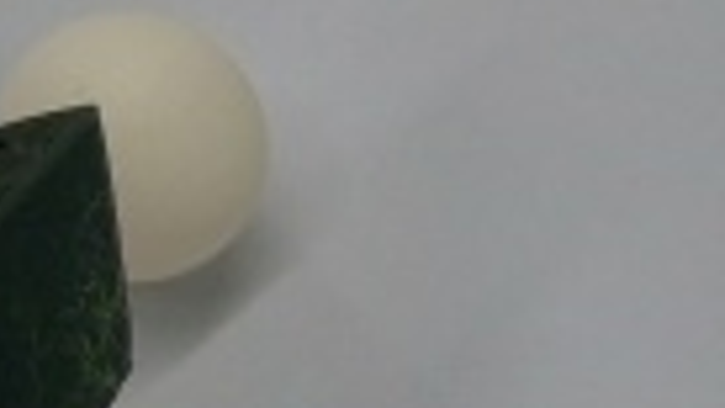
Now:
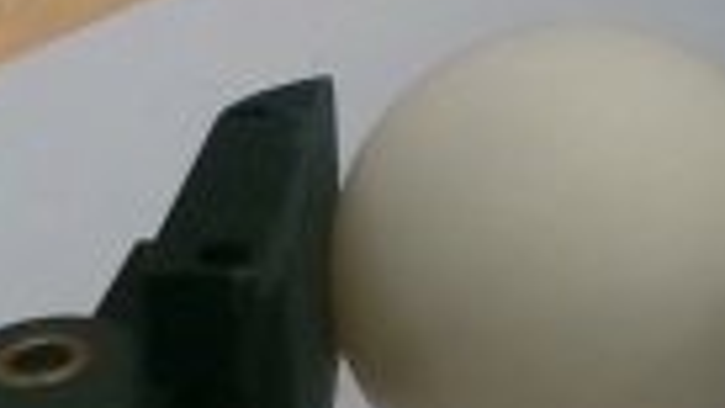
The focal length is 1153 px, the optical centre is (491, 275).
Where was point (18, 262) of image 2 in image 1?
out of view
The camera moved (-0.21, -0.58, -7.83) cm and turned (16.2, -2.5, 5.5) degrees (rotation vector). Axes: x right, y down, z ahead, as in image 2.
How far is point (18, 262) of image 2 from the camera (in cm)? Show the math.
Match in image 1: out of view, so can't triangulate
Depth by eye ≈ 30.7 cm
